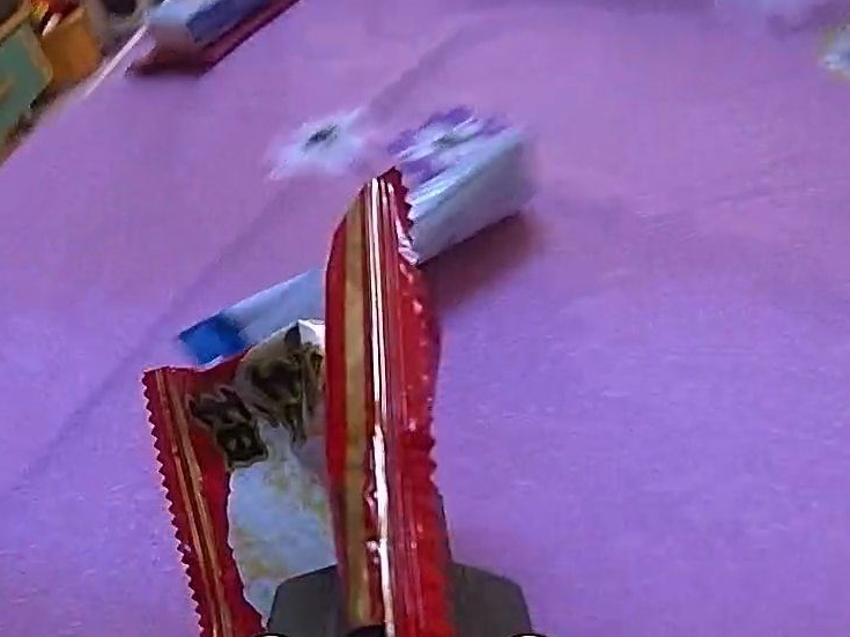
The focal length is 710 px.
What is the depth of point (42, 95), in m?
2.132
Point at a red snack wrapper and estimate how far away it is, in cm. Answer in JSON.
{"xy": [377, 303], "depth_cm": 10.3}
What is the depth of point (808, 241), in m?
0.209
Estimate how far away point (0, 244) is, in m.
0.311
